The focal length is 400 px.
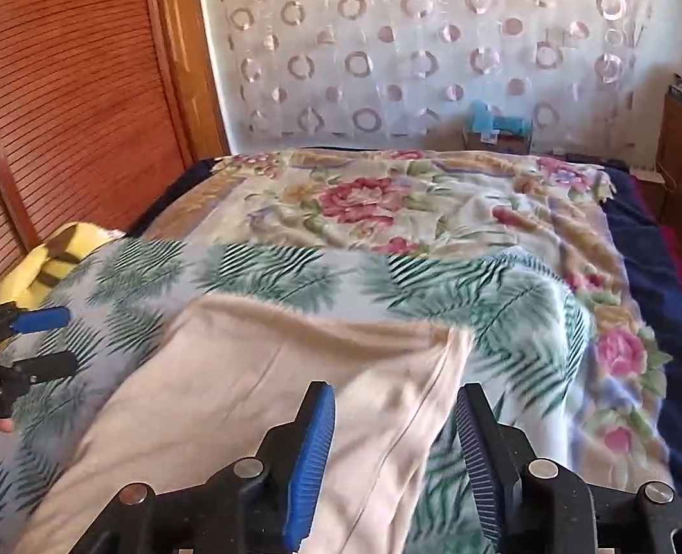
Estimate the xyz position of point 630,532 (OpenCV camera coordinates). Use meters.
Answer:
(0.058, 0.053, 0.054)

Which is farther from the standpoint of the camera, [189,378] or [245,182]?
[245,182]

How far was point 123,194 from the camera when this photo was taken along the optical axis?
1090mm

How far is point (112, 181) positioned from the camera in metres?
1.04

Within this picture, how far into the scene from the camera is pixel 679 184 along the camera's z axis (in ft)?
4.17

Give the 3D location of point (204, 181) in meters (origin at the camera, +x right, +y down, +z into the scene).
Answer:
(-0.468, -0.322, 1.280)

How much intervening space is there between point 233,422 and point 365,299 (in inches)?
6.56

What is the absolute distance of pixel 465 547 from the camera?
183 mm

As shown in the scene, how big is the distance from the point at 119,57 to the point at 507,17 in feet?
5.22

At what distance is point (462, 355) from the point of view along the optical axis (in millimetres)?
283

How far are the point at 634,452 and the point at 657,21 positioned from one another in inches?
75.55

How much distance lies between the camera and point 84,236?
708 millimetres

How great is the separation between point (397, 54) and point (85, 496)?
201.4cm

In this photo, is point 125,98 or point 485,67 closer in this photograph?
point 125,98

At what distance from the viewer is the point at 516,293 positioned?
0.34 meters

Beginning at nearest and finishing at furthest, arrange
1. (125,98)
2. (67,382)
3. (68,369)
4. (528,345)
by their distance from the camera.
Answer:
(68,369) → (528,345) → (67,382) → (125,98)

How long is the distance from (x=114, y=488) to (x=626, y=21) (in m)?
2.17

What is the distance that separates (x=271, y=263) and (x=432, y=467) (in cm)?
28.8

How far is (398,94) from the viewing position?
6.107 ft

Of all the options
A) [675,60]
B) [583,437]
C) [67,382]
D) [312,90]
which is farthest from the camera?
[312,90]

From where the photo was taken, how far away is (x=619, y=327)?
0.60m

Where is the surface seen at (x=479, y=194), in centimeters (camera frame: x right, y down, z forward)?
(37.5, -22.9, 104.1)
